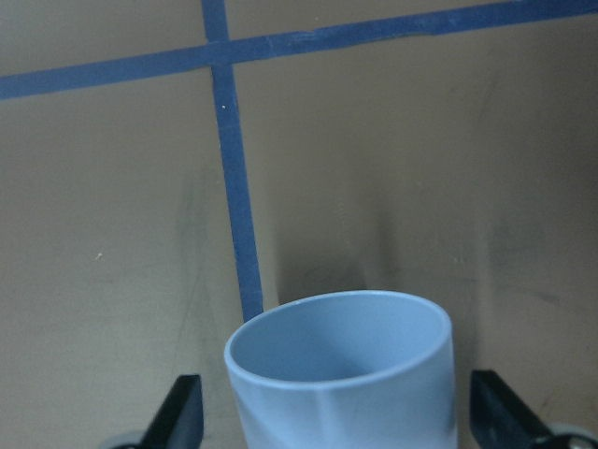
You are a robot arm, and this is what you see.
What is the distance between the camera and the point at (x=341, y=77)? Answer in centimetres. Roughly 18.7 centimetres from the viewpoint.
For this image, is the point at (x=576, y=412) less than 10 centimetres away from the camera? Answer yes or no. No
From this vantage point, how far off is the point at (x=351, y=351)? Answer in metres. Maybe 0.181 metres.
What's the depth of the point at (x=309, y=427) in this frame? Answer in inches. The depth is 4.8 inches.
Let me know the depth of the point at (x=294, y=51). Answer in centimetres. Its depth is about 18.7 centimetres.
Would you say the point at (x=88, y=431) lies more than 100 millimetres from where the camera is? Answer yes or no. Yes
